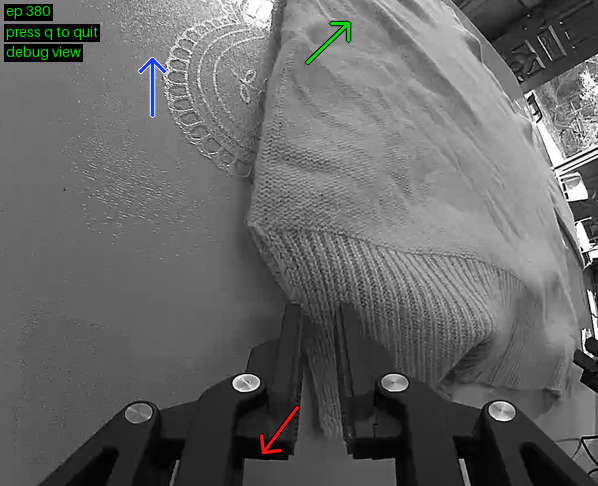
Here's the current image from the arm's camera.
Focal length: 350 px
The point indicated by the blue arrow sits 4.6 inches from the camera.
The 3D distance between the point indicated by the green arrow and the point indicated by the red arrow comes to 9.9 inches.
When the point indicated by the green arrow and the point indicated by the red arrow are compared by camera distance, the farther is the point indicated by the green arrow.
